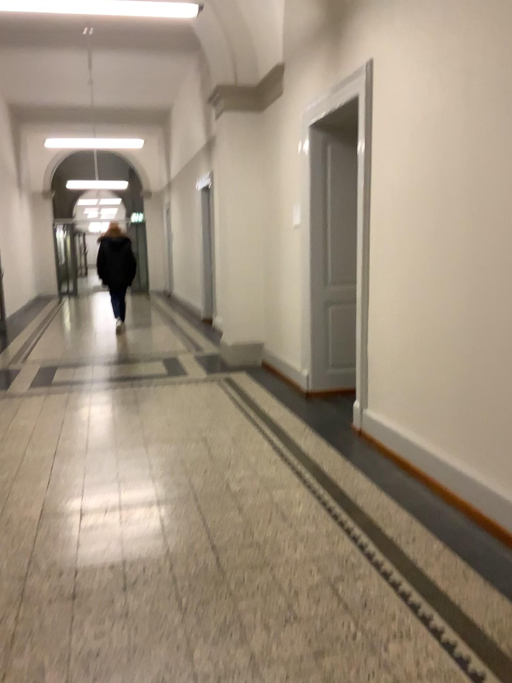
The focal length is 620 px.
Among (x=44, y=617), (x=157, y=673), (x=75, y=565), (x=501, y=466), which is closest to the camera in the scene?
(x=157, y=673)

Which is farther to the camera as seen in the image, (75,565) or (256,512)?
(256,512)

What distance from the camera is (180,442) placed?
13.7 feet

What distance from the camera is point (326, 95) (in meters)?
4.59

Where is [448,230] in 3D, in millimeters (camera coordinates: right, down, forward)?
(987, -570, 3172)

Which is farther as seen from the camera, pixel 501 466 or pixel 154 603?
pixel 501 466

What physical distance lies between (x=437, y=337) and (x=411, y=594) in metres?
1.41

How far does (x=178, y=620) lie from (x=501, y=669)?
1.10 metres

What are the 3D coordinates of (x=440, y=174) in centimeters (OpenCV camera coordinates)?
(96, -87, 322)

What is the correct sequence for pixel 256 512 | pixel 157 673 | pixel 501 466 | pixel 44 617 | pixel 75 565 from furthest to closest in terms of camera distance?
pixel 256 512 > pixel 501 466 > pixel 75 565 > pixel 44 617 > pixel 157 673

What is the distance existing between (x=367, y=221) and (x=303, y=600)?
241 cm

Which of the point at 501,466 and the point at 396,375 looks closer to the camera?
the point at 501,466

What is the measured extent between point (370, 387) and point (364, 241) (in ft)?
3.15

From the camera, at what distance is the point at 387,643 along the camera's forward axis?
2.09 metres

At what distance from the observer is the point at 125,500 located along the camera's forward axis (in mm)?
3341

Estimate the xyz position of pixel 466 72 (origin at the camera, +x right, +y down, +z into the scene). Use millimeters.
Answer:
(1009, -1288, 2966)

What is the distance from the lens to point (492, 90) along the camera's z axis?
2790 mm

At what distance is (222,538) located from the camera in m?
2.89

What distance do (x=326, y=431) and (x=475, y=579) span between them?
1.97 metres

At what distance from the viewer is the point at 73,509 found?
10.7ft

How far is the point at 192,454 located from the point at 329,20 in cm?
347

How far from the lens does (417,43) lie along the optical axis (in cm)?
341

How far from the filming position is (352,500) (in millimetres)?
3224
